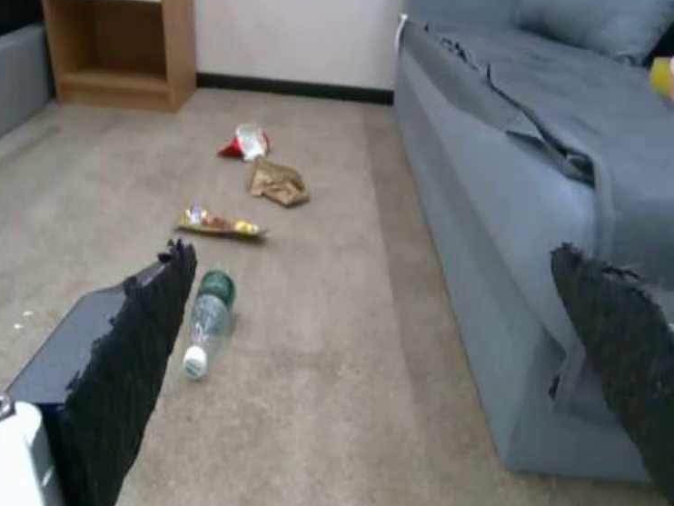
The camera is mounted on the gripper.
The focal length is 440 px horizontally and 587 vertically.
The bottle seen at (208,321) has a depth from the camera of sixty-seven centimetres.
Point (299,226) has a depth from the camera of one hundred two centimetres.
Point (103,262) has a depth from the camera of eighty-four centimetres.
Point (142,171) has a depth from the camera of one hundred eighteen centimetres.
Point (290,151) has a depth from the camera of one hundred thirty-seven centimetres.
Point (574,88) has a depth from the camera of seventy-one centimetres.
